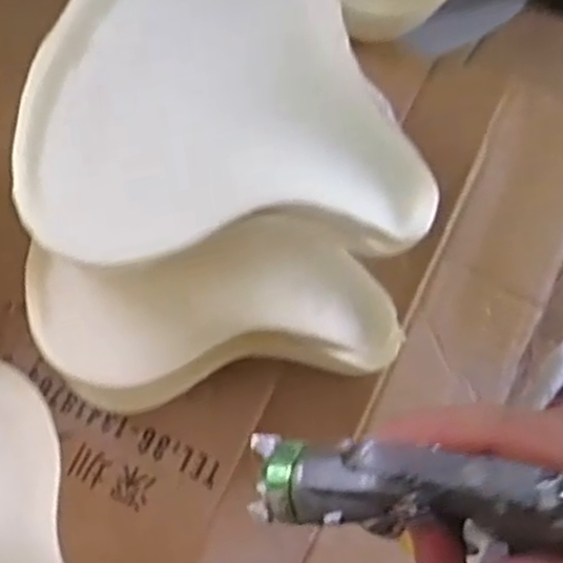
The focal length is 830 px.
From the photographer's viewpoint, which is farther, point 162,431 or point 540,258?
point 540,258

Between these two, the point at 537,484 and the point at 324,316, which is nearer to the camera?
the point at 537,484

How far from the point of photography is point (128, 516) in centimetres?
60.9

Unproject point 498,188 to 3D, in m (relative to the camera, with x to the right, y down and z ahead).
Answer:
(0.178, -0.076, 0.710)

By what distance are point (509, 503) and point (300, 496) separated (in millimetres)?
76

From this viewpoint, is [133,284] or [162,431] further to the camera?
[162,431]

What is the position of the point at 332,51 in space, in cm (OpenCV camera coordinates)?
(2.9, -13.5, 50.3)

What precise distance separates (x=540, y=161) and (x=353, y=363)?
0.264 meters

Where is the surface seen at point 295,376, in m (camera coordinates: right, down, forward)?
(0.011, 0.077, 0.670)

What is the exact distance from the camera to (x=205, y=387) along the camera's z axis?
65.9 centimetres

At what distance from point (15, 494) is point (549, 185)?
1.646 ft

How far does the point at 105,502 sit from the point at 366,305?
0.805ft

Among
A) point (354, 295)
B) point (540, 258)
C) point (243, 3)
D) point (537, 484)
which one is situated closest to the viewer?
point (537, 484)

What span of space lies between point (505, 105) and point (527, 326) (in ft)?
0.631

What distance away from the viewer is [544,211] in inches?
28.49

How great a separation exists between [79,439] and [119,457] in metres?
0.035

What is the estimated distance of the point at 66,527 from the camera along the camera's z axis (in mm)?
602

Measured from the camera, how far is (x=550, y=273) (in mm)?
706

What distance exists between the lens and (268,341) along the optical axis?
23.08 inches

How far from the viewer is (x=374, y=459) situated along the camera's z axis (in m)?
0.254

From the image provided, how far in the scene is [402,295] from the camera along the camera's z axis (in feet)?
2.291

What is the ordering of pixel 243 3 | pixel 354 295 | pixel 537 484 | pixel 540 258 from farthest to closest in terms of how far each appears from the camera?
1. pixel 540 258
2. pixel 354 295
3. pixel 243 3
4. pixel 537 484

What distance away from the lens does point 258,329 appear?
0.578 meters
